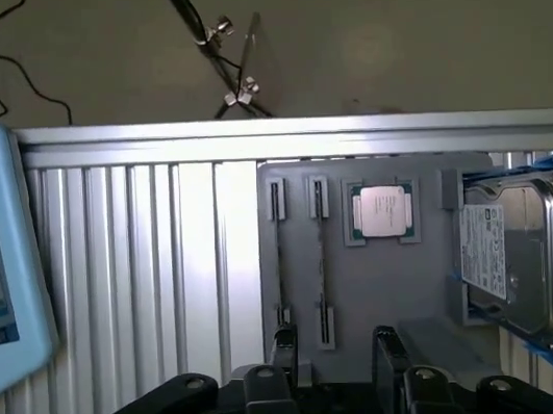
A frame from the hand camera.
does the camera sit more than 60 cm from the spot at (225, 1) yes
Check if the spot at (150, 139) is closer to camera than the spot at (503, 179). no
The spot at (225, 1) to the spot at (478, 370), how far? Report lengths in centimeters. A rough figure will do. ~125 cm
